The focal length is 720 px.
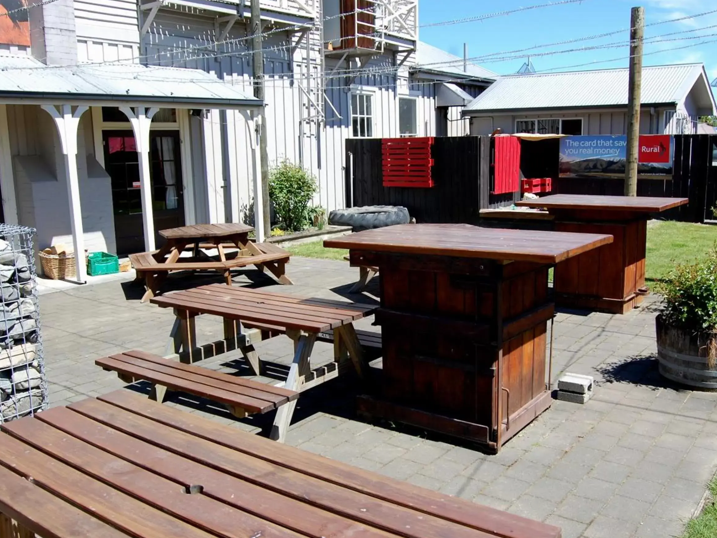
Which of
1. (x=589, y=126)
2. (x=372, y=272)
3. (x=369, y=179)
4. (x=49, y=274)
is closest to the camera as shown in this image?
(x=372, y=272)

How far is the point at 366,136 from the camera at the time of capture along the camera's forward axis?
1945cm

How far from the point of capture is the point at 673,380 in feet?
19.1

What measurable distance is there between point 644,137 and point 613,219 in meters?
10.5

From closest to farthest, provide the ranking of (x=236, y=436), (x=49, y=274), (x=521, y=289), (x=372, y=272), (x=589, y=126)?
(x=236, y=436) → (x=521, y=289) → (x=372, y=272) → (x=49, y=274) → (x=589, y=126)

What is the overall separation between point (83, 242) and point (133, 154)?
7.91 feet

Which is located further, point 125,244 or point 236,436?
point 125,244

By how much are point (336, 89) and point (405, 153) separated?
2.71 meters

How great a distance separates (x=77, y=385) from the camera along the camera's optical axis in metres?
6.36

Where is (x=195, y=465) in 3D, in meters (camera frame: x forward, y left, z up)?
(2.91, 0.66, -0.79)

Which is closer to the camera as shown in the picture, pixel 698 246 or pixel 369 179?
pixel 698 246

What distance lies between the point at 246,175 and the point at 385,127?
596cm

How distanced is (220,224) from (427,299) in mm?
6742

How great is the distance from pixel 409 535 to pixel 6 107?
1141 centimetres

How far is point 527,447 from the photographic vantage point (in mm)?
4766

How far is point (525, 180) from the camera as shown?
60.7 feet

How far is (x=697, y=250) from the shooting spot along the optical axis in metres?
12.5

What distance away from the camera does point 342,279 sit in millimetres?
10801

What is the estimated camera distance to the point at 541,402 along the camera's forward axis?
529 centimetres

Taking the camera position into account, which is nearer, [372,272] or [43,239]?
[372,272]

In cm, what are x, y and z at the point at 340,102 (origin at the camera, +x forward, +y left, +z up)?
(1835, 45, 422)

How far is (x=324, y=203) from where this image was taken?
708 inches

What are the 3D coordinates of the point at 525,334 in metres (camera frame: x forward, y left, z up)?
(4.97, -1.17, -0.46)
